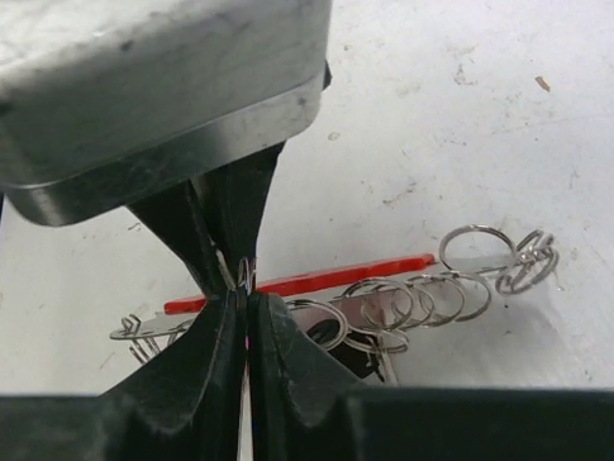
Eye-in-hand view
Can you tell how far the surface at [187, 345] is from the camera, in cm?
That's 10 cm.
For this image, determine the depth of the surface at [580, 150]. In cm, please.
I'd say 26 cm.
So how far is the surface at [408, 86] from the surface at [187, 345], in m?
Roughly 0.26 m.
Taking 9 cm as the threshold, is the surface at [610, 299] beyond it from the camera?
yep
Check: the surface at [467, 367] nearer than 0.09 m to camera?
nope
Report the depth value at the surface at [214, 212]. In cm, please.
Somewhere near 16 cm.
